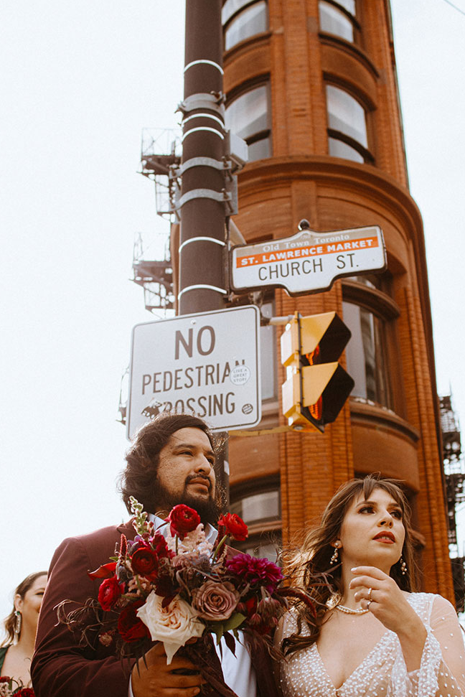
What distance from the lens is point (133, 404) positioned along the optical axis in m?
4.87

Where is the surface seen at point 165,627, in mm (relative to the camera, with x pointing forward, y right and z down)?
(2017, -181, 749)

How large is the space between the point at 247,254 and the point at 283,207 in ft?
28.2

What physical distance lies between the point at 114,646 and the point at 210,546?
19.2 inches

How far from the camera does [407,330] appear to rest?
49.0 ft

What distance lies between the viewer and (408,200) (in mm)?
16055

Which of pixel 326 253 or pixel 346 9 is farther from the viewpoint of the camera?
pixel 346 9

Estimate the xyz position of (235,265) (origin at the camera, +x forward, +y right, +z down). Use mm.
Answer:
(6163, 30, -652)

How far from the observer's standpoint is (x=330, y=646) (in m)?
2.94

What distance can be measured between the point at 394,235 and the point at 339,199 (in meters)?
1.49

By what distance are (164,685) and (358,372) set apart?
1203 cm

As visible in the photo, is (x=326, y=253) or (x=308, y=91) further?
(x=308, y=91)

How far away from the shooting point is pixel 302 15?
1683 cm

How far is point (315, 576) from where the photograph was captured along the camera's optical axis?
3.24m

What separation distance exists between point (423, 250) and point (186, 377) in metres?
13.7

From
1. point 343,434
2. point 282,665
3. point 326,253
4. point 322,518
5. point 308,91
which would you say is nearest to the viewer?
point 282,665

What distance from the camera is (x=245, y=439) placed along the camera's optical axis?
13.1 metres

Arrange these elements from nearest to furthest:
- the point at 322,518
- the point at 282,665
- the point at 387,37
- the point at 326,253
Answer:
the point at 282,665 → the point at 322,518 → the point at 326,253 → the point at 387,37

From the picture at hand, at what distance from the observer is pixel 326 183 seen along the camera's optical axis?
14802 mm

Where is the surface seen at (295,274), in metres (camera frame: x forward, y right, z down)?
(6.07, 0.50, -0.58)

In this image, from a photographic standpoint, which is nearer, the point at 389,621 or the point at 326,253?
the point at 389,621

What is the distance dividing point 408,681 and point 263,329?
11581mm

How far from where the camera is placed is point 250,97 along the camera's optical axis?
17.0m
